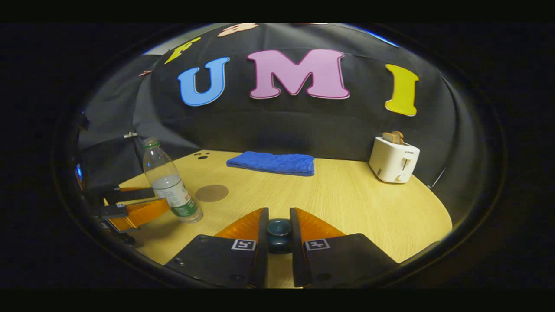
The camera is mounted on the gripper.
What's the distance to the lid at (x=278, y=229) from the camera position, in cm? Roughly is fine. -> 11
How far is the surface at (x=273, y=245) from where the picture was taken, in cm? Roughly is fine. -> 9
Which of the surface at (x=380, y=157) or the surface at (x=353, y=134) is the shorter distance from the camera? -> surface at (x=380, y=157)
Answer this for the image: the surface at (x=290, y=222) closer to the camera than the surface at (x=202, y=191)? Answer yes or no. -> yes
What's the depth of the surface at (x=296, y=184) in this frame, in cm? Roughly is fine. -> 38
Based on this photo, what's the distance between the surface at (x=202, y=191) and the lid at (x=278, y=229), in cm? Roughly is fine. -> 30
